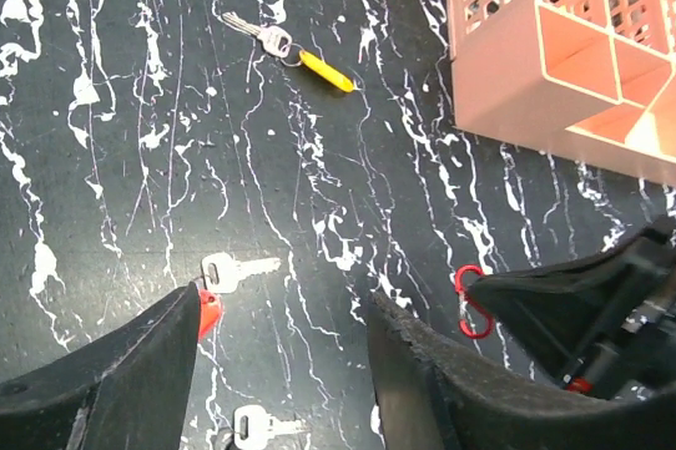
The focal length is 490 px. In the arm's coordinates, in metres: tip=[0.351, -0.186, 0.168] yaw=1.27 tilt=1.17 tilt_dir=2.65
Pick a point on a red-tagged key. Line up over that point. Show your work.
Red-tagged key: pixel (211, 302)
Spot straight below the gripper: (172, 330)
Gap right in the image ≈ 0.021 m
Gap up in the image ≈ 0.018 m
Image right, in the arm's axes = (cos(yaw), sin(yaw)) = (cos(1.27), sin(1.27)) = (0.296, 0.955)
Image up, in the arm's axes = (-sin(yaw), cos(yaw)) = (-0.955, 0.296)
Move = gap right · image right + gap up · image up = 0.021 · (0.296, 0.955) + 0.018 · (-0.955, 0.296) = (-0.011, 0.025) m
New position = tip + move = (0.351, -0.186) + (-0.011, 0.025) = (0.340, -0.161) m
Distance to move = √((-0.011)² + 0.025²) = 0.027 m
Already lined up (within 0.02 m)? 0.027 ≥ 0.02, so no
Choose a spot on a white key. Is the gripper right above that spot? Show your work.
White key: pixel (225, 272)
Spot straight below the gripper: (172, 330)
Gap right in the image ≈ 0.029 m
Gap up in the image ≈ 0.037 m
Image right, in the arm's axes = (cos(yaw), sin(yaw)) = (cos(1.27), sin(1.27)) = (0.296, 0.955)
Image up, in the arm's axes = (-sin(yaw), cos(yaw)) = (-0.955, 0.296)
Move = gap right · image right + gap up · image up = 0.029 · (0.296, 0.955) + 0.037 · (-0.955, 0.296) = (-0.027, 0.039) m
New position = tip + move = (0.351, -0.186) + (-0.027, 0.039) = (0.324, -0.147) m
Distance to move = √((-0.027)² + 0.039²) = 0.047 m
Lined up (within 0.02 m)? 0.047 ≥ 0.02, so no
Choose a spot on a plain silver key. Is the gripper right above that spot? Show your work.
Plain silver key: pixel (277, 41)
Spot straight below the gripper: (172, 330)
Gap right in the image ≈ 0.060 m
Gap up in the image ≈ 0.210 m
Image right, in the arm's axes = (cos(yaw), sin(yaw)) = (cos(1.27), sin(1.27)) = (0.296, 0.955)
Image up, in the arm's axes = (-sin(yaw), cos(yaw)) = (-0.955, 0.296)
Move = gap right · image right + gap up · image up = 0.060 · (0.296, 0.955) + 0.210 · (-0.955, 0.296) = (-0.183, 0.119) m
New position = tip + move = (0.351, -0.186) + (-0.183, 0.119) = (0.168, -0.067) m
Distance to move = √((-0.183)² + 0.119²) = 0.218 m
Lined up (within 0.02 m)? 0.218 ≥ 0.02, so no
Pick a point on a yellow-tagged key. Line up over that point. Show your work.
Yellow-tagged key: pixel (311, 60)
Spot straight below the gripper: (172, 330)
Gap right in the image ≈ 0.084 m
Gap up in the image ≈ 0.197 m
Image right, in the arm's axes = (cos(yaw), sin(yaw)) = (cos(1.27), sin(1.27)) = (0.296, 0.955)
Image up, in the arm's axes = (-sin(yaw), cos(yaw)) = (-0.955, 0.296)
Move = gap right · image right + gap up · image up = 0.084 · (0.296, 0.955) + 0.197 · (-0.955, 0.296) = (-0.163, 0.139) m
New position = tip + move = (0.351, -0.186) + (-0.163, 0.139) = (0.188, -0.047) m
Distance to move = √((-0.163)² + 0.139²) = 0.214 m
Already lined up (within 0.02 m)? 0.214 ≥ 0.02, so no
